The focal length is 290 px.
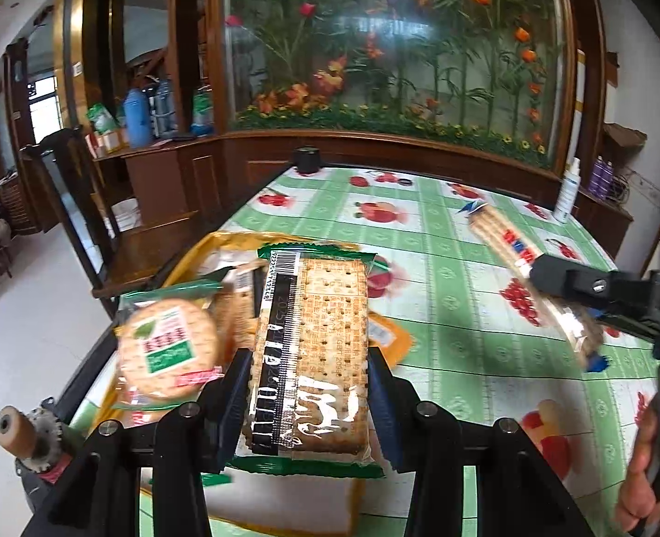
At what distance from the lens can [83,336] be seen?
1081mm

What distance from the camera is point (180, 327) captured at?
0.166 meters

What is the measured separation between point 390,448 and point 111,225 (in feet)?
4.066

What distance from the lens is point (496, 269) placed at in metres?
0.367

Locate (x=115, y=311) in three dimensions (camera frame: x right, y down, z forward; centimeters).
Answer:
(-72.7, 14.0, 76.6)

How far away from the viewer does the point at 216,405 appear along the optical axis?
0.074 meters

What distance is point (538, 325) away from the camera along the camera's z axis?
0.278 meters

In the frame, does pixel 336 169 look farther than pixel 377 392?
Yes

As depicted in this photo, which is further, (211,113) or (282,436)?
(211,113)

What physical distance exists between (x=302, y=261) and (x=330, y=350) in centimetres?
4.5

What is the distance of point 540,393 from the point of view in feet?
0.671

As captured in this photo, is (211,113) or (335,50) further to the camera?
(211,113)

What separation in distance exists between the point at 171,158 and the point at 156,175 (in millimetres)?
152

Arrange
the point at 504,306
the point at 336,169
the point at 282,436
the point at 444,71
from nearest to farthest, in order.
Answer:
the point at 282,436 < the point at 504,306 < the point at 336,169 < the point at 444,71

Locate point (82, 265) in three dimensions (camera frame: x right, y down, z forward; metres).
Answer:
(-0.730, -0.019, 0.613)

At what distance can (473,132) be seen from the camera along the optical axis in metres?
1.167

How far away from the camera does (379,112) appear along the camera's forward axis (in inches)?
47.81

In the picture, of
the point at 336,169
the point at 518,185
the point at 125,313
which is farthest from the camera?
the point at 518,185

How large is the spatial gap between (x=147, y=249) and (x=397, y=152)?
1136 mm

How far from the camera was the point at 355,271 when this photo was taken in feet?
0.435

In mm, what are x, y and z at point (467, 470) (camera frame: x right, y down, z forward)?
(107, 147, 155)

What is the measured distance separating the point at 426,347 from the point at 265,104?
139.5 centimetres

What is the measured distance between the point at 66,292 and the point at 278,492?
213.8 cm
